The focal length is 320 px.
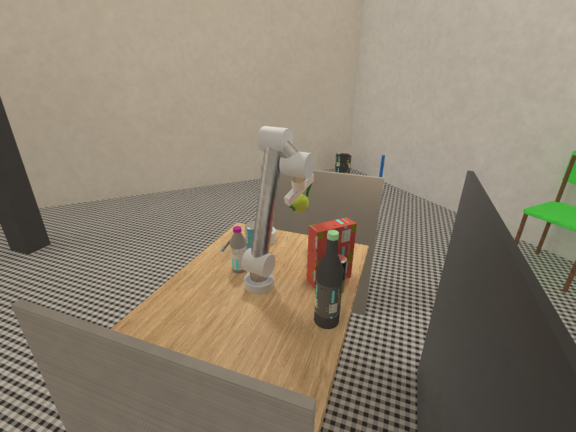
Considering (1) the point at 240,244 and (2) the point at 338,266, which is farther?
(1) the point at 240,244

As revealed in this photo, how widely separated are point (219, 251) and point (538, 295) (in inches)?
42.30

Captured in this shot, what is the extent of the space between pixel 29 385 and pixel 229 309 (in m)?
1.240

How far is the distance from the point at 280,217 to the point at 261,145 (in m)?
0.908

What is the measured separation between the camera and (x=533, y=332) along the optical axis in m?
0.490

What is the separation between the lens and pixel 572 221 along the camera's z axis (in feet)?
6.979

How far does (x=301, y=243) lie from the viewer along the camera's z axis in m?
1.402

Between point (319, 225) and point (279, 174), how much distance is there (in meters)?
0.217

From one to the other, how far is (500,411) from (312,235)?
637 mm

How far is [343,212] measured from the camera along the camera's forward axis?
173.2 centimetres

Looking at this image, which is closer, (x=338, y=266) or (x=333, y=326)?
(x=338, y=266)

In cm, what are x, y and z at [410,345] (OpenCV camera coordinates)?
(66.6, 70.5, 173.8)

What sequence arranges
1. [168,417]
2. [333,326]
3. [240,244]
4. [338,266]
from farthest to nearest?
[240,244] > [333,326] > [338,266] > [168,417]

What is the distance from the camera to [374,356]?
1.666m

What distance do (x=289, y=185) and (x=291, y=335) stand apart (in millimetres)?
1005

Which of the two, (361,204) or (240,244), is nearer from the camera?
(240,244)

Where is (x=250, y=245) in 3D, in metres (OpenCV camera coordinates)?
(-0.154, 0.118, 1.294)

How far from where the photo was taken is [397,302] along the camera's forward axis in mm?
2058

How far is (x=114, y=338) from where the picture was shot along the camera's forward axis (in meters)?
0.597

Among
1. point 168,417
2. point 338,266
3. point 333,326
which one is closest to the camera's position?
point 168,417

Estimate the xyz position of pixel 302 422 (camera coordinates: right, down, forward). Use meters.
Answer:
(0.022, 0.319, 0.493)

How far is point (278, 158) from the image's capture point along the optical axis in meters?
1.003

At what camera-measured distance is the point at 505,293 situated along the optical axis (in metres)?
0.625
